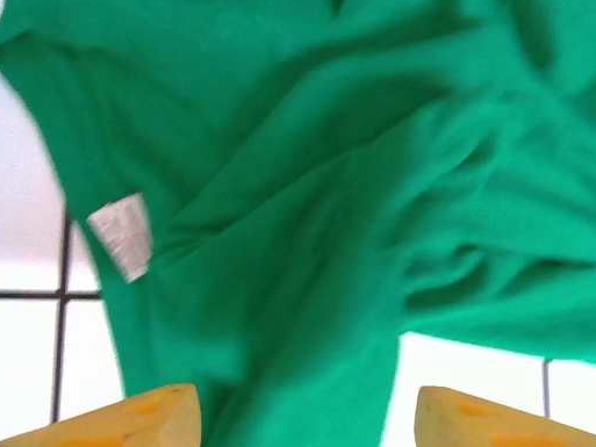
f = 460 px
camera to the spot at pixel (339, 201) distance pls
18.8 cm
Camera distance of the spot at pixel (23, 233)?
18.3 cm
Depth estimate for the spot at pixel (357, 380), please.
17.9 cm
